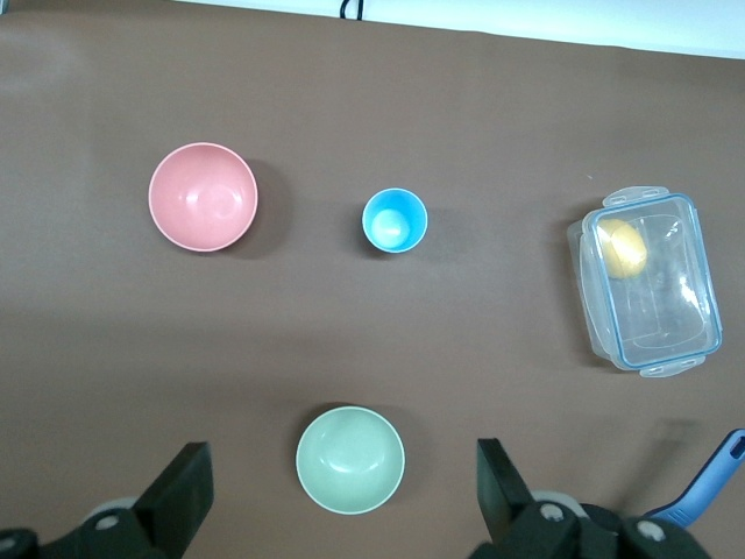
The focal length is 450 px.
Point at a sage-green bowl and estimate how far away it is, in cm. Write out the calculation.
Location: (349, 459)
Endpoints: (312, 499), (389, 421)
Span in the image = √((389 − 312)² + (499 − 421)²) = 110 px
Physical span ≈ 13.7 cm
Depth = focal length × physical span ÷ span in the image = 450 × 13.7 ÷ 110 = 56.0 cm
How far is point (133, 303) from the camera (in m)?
0.604
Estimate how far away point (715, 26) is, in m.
0.620
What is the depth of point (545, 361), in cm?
61.7
